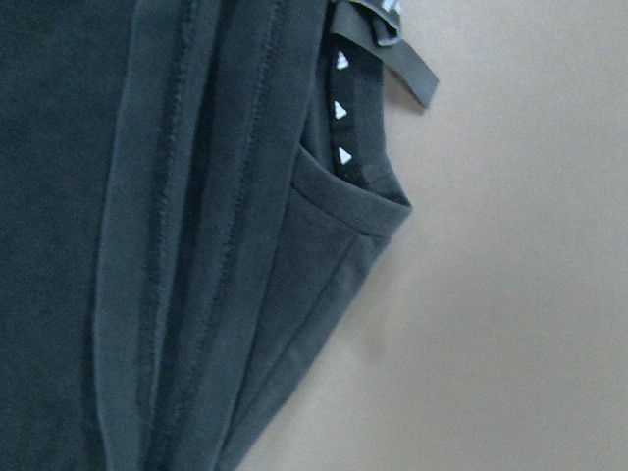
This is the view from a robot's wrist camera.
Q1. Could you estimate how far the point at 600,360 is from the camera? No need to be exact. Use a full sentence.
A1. The point at 600,360 appears at a camera distance of 0.23 m.

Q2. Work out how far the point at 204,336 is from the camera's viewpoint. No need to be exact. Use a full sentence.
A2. The depth of the point at 204,336 is 0.18 m.

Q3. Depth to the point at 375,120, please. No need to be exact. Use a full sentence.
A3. The camera is separated from the point at 375,120 by 0.19 m.

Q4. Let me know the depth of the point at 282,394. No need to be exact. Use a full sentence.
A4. The point at 282,394 sits 0.19 m from the camera.

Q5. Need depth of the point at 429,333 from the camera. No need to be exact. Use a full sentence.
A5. Seen from the camera, the point at 429,333 lies at a depth of 0.21 m.

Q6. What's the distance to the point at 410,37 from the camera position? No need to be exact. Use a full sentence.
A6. The z-distance from the camera to the point at 410,37 is 0.20 m.

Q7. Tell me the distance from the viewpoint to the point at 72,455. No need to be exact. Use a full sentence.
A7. Relative to the camera, the point at 72,455 sits at a depth of 0.17 m.

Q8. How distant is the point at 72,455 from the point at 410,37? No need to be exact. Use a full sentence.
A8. A string stretched from the point at 410,37 to the point at 72,455 would measure 0.22 m.

